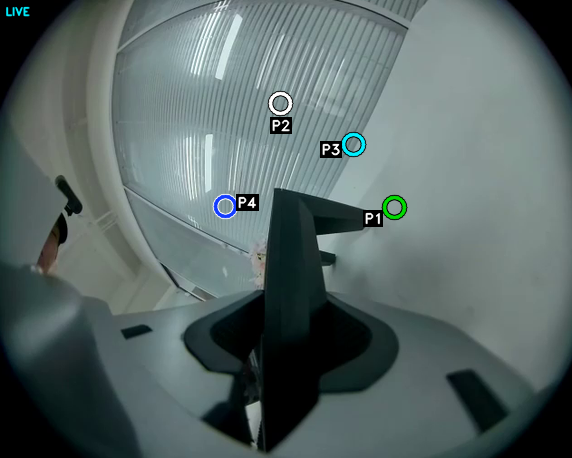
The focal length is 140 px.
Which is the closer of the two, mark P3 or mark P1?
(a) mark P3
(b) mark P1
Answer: b
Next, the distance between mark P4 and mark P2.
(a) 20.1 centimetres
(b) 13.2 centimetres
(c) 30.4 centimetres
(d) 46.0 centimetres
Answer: d
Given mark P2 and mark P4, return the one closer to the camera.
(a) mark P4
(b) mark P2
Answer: b
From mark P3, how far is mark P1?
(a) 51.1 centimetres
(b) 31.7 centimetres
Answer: b
